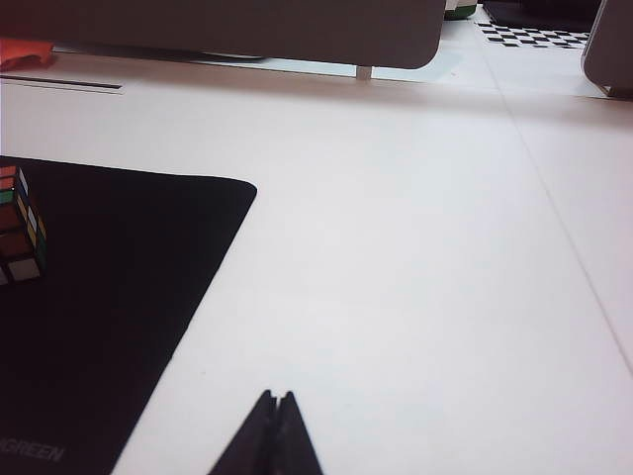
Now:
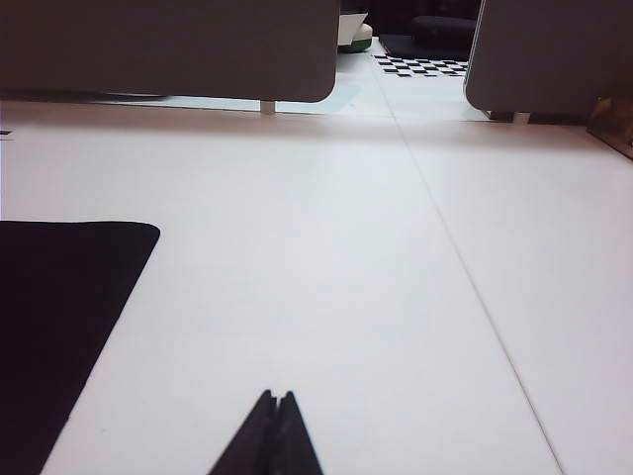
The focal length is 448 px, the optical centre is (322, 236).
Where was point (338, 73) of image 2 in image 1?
[441, 40]
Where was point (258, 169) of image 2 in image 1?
[352, 136]
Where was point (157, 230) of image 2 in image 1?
[254, 188]
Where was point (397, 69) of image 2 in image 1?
[502, 38]
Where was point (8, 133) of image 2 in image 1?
[119, 87]
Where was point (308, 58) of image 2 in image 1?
[411, 21]
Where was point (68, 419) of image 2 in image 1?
[171, 359]
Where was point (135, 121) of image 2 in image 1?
[233, 82]
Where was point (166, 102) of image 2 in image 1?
[263, 64]
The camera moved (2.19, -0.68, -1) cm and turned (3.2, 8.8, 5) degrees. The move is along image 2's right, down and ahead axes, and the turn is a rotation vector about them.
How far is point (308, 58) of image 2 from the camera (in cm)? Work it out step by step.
Match in image 1: (411, 21)
Lens distortion: small
With the camera's turn undone = (411, 21) rotated by (-3.2, -8.8, -5) degrees = (323, 50)
Disparity in x = 323 - 308 = 15 px
Pixels from centre = 323 - 322 = 1 px
Depth = (focal length * move right - pixels from centre * move ahead) / disparity = (448 * 2.19 - 1 * (-1)) / 15 = (981.12 - (-1)) / 15 = 982.12 / 15 = 65.5 cm
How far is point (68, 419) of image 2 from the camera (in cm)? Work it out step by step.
Match in image 1: (171, 359)
Lens distortion: small
With the camera's turn undone = (171, 359) rotated by (-3.2, -8.8, -5) degrees = (100, 413)
Disparity in x = 100 - 68 = 32 px
Pixels from centre = 100 - 322 = -222 px
Depth = (focal length * move right - pixels from centre * move ahead) / disparity = (448 * 2.19 - (-222) * (-1)) / 32 = (981.12 - 222) / 32 = 759.12 / 32 = 23.7 cm
